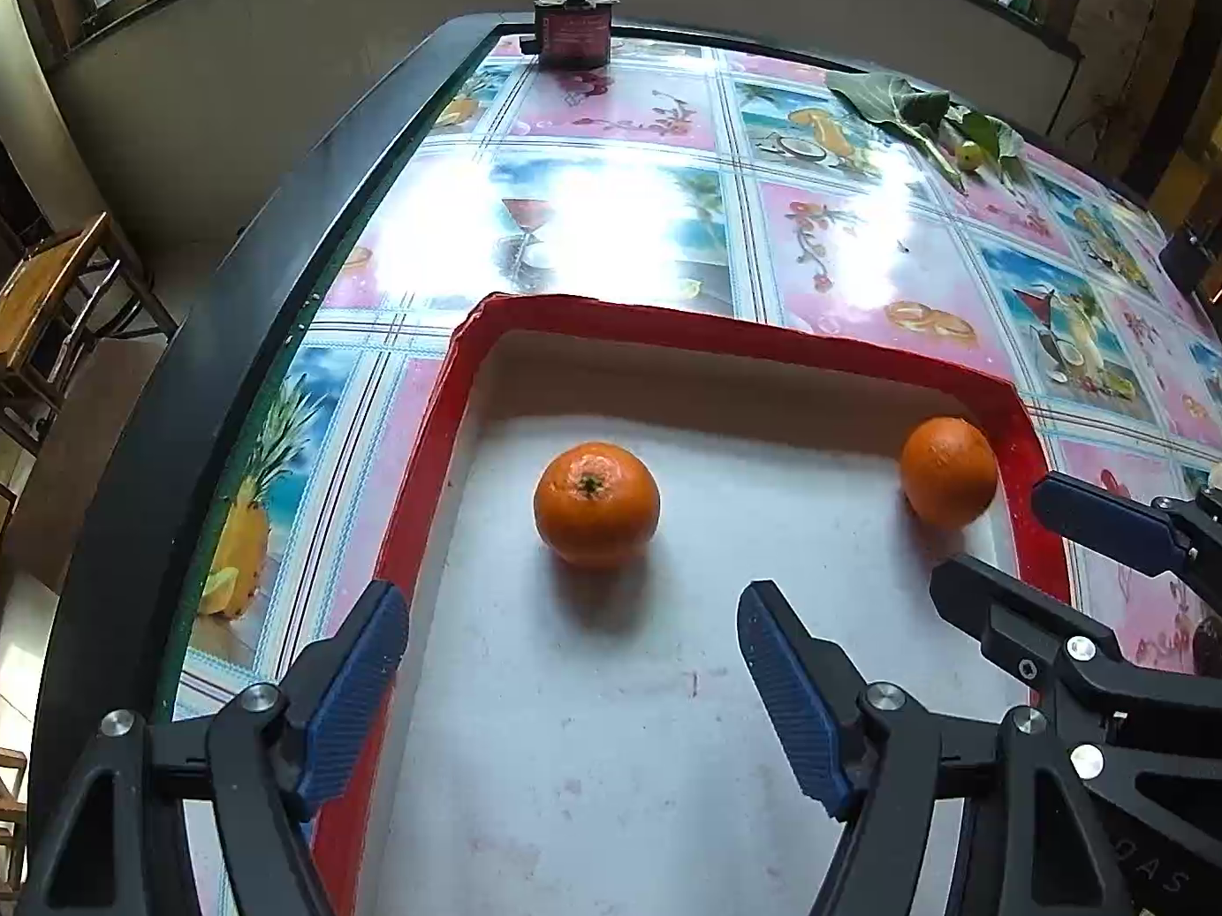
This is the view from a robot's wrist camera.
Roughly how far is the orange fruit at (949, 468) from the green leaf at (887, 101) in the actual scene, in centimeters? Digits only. 37.6
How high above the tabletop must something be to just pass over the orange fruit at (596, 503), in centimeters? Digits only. 3.2
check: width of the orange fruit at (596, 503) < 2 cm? no
